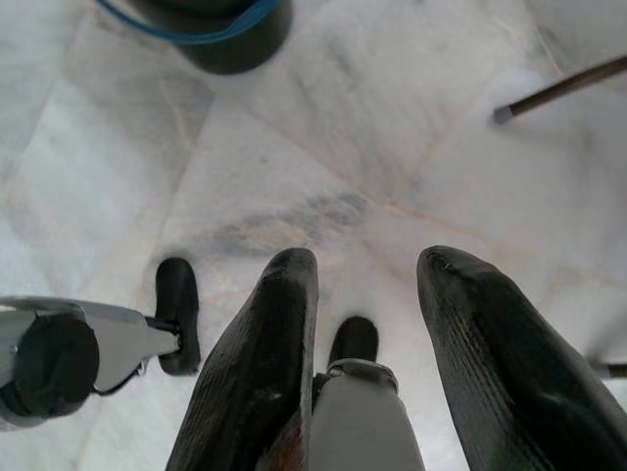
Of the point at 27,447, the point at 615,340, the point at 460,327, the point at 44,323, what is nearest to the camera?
the point at 460,327

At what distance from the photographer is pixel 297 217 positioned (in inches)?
26.22

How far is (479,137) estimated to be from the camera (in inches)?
25.35

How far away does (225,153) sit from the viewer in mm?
685

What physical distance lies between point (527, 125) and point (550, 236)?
18.3cm

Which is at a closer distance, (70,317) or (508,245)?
(70,317)

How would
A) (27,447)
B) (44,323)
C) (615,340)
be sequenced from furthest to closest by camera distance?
(27,447)
(615,340)
(44,323)

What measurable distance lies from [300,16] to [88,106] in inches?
16.25

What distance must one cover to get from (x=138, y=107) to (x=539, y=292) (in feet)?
2.444

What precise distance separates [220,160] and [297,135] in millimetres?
138

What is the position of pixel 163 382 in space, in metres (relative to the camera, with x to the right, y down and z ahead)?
(-0.260, 0.265, 0.693)

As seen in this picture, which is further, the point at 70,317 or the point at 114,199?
the point at 114,199

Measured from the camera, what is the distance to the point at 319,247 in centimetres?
65.9

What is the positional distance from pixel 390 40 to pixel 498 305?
0.694m

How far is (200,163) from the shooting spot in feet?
2.260

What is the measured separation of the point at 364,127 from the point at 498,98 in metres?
0.220

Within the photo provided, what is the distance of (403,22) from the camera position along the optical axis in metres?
0.666

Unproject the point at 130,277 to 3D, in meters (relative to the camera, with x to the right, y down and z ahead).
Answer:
(-0.319, 0.083, 0.699)

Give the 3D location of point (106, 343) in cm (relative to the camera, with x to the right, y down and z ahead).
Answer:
(-20.9, 11.6, 40.4)

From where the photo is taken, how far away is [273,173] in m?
0.674

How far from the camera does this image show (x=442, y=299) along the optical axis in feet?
0.267

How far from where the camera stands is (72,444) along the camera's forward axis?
0.700m

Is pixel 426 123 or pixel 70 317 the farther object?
pixel 426 123
